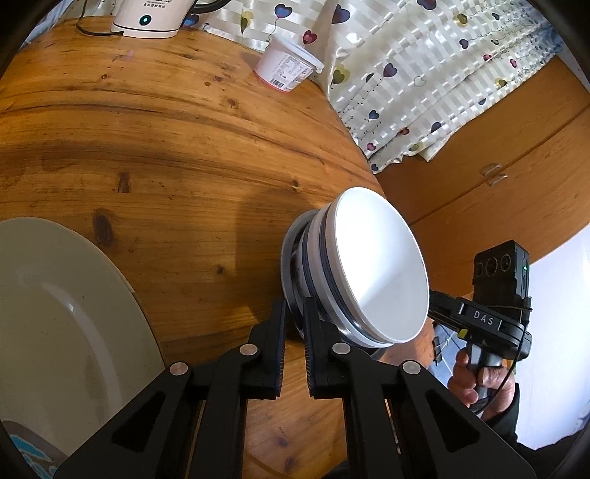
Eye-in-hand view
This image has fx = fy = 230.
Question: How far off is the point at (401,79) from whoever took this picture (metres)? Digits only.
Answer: 0.628

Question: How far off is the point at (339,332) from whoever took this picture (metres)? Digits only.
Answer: 0.090

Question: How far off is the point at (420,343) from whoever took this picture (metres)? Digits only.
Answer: 0.292

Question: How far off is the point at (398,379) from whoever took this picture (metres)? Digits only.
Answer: 0.062

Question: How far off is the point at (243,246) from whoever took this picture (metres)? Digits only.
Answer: 0.170

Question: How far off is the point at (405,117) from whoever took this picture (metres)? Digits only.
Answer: 0.758

